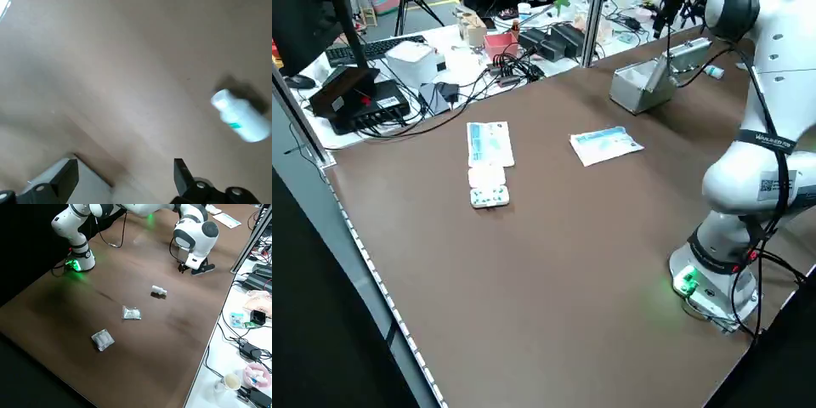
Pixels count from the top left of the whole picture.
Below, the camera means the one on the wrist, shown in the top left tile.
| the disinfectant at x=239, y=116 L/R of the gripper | right |
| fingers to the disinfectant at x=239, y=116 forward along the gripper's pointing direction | 10.6 centimeters |
